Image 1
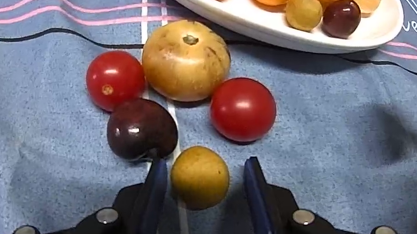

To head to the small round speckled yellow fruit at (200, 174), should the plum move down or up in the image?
down
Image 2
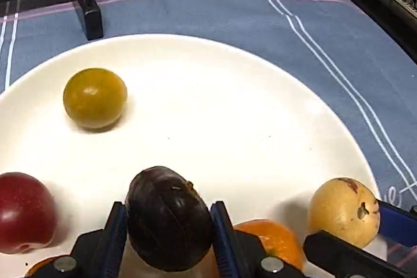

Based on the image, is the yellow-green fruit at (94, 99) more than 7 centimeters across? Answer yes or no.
no
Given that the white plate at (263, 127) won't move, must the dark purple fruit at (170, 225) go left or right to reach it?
right
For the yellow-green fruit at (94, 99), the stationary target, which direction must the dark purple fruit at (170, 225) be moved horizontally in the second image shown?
left
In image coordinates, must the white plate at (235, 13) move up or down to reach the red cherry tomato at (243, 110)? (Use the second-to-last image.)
down
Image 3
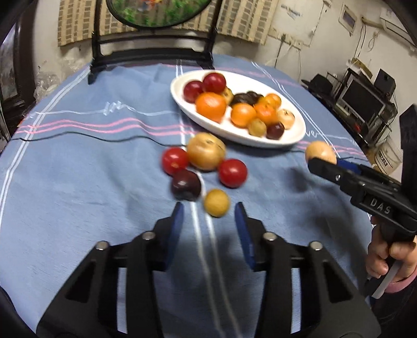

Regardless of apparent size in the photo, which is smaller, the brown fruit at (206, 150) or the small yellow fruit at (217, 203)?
the small yellow fruit
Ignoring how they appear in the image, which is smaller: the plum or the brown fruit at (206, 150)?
the plum
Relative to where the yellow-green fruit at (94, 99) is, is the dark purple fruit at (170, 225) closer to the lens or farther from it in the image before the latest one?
closer
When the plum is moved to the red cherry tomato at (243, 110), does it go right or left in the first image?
right
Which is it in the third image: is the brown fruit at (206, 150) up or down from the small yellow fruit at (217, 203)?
up
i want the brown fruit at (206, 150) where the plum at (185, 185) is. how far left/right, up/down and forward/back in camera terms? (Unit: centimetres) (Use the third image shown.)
1.8 centimeters left, 3.3 centimeters down and 2.4 centimeters back
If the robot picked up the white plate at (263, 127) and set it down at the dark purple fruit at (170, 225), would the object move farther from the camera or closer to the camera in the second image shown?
closer
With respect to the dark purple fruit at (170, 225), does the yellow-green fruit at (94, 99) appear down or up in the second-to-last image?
up
